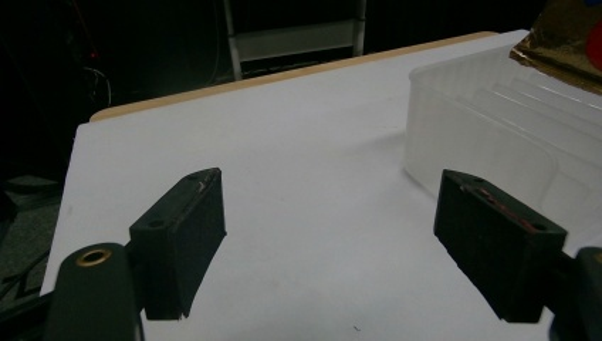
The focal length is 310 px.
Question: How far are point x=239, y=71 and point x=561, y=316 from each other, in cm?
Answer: 173.4

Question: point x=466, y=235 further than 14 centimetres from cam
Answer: No.

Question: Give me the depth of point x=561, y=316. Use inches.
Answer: 2.6

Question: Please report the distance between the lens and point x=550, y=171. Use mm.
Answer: 169

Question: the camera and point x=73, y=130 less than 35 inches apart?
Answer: No.

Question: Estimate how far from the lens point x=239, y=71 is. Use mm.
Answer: 1658

